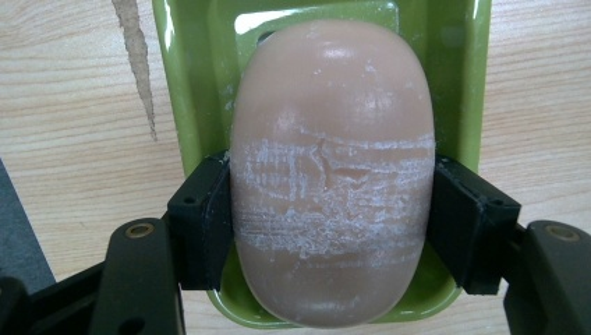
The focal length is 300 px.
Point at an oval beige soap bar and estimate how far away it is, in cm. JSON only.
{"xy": [333, 148], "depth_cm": 6.5}
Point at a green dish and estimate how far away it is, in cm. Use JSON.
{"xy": [212, 31], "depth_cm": 10.2}
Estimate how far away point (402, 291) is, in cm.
7.9
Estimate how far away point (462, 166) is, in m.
0.08
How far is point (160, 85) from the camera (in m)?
0.12
